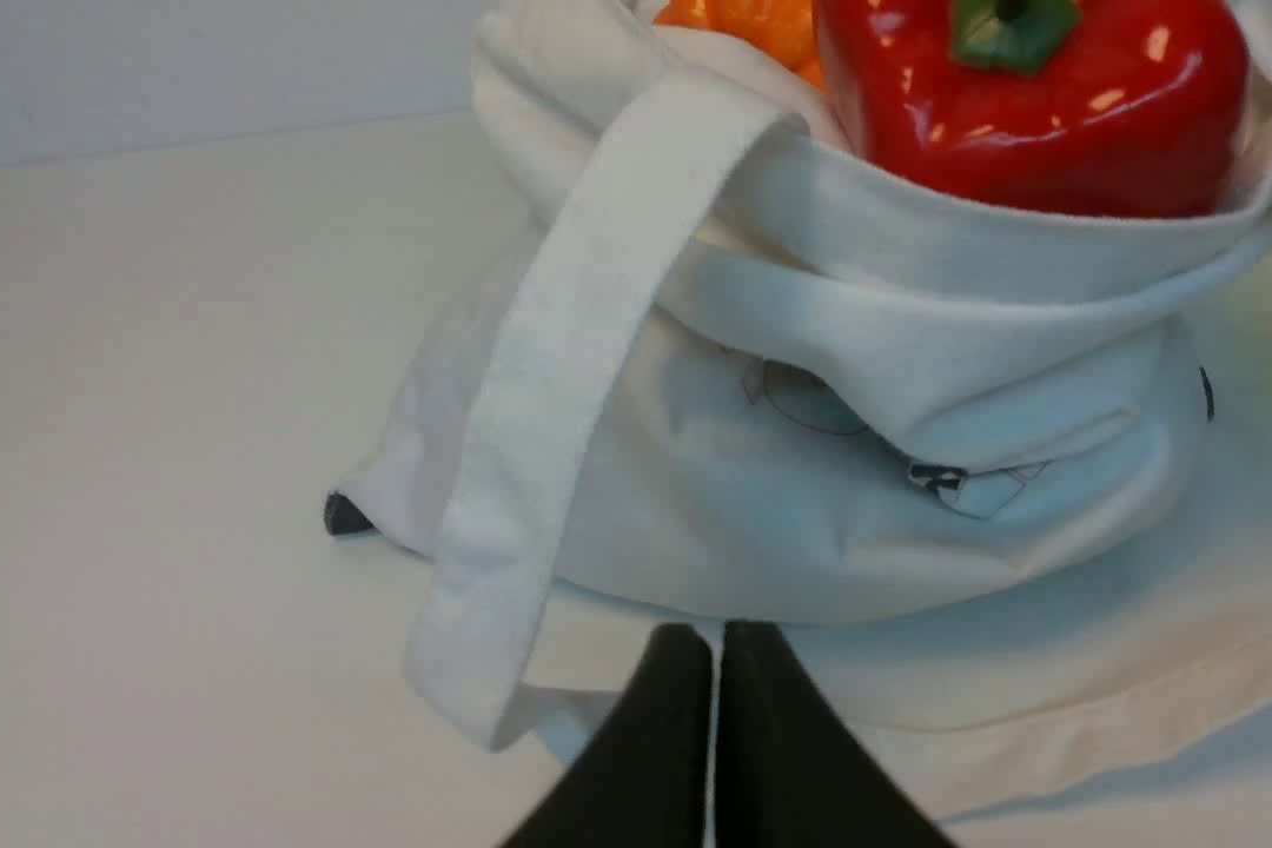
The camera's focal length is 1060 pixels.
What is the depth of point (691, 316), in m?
0.229
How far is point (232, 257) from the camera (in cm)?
45.7
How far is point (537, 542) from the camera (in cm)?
17.8
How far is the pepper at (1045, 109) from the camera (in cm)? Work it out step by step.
Physical size: about 7.5 cm
Edge pixels: (834, 109), (1243, 109)
Apparent size = 1243 - 834 = 409 px
Depth = focal length * physical size / apparent size = 1060 * 7.5 / 409 = 19.4 cm
